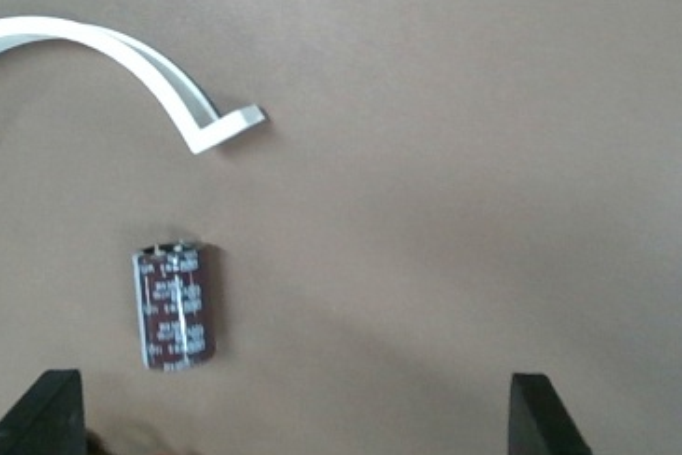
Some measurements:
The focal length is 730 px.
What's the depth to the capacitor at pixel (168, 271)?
The capacitor at pixel (168, 271) sits about 28.8cm away.

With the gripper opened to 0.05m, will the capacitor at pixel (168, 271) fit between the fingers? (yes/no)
Yes.

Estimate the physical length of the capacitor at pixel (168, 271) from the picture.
About 4.9cm, I think.

